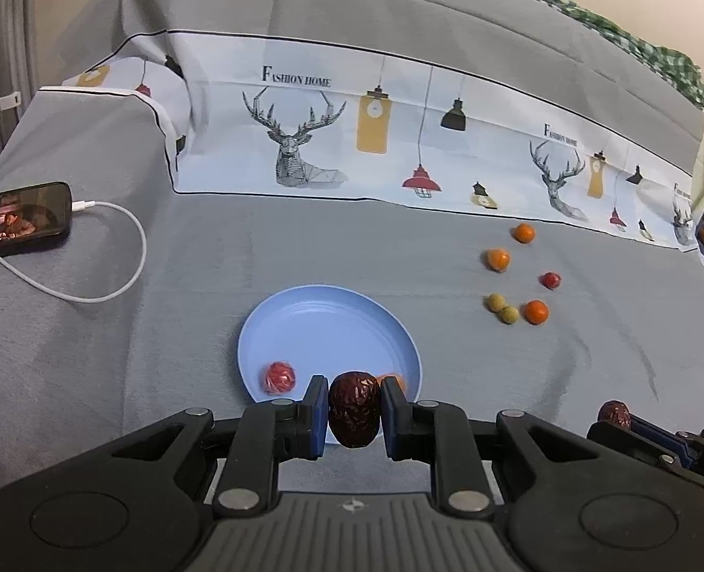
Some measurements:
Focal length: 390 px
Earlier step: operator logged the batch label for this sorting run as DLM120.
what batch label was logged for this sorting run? The batch label logged was DLM120.
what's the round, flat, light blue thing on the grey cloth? It's a plate.
Please tell me the depth of the surface at <420, 534> as seen from the camera. [inches] 2.0
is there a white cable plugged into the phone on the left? Yes, a white cable is plugged into the phone.
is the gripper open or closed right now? Closed on an object
